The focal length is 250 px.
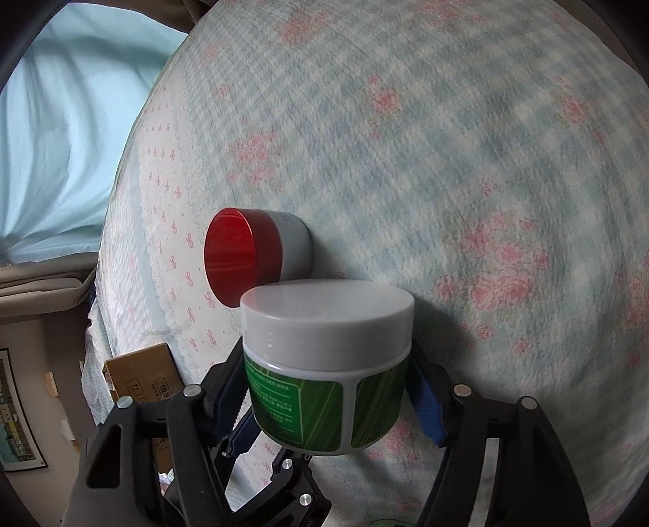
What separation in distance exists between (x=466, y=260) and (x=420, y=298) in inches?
1.06

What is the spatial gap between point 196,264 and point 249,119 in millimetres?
135

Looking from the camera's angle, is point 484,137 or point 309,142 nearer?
point 484,137

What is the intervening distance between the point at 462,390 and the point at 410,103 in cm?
12.5

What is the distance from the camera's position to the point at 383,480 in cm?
12.8

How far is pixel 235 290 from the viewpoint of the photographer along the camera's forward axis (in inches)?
4.78

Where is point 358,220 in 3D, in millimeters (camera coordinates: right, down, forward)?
(16, -28, 117)

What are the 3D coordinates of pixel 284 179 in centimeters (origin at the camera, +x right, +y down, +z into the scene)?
(-2.4, -5.9, 14.0)

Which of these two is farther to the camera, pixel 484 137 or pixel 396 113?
pixel 396 113

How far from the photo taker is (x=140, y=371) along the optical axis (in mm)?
245

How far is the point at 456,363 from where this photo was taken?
0.098 metres

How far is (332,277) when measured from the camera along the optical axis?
131 millimetres

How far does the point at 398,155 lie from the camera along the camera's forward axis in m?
0.101

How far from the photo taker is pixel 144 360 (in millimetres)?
256

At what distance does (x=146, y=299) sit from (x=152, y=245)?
9.9cm

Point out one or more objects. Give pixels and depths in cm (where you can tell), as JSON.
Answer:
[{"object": "light blue sheet", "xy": [68, 134]}, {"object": "bedspread", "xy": [446, 161], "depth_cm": 8.9}, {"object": "white lid", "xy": [326, 357], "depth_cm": 6.8}]

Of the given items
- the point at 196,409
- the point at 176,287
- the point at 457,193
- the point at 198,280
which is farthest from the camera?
the point at 176,287

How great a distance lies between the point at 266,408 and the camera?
80 mm
